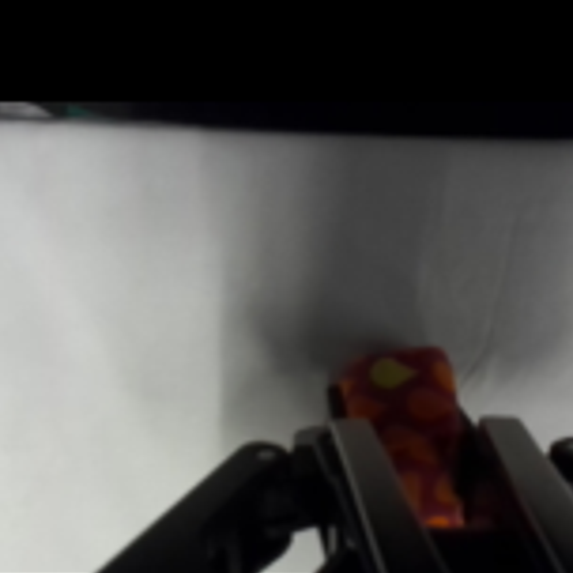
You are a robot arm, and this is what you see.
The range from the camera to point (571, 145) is 14.9 cm.
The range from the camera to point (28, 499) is 18.2 cm.
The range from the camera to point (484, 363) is 16.1 cm.
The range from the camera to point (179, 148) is 15.8 cm.
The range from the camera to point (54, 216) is 16.4 cm.
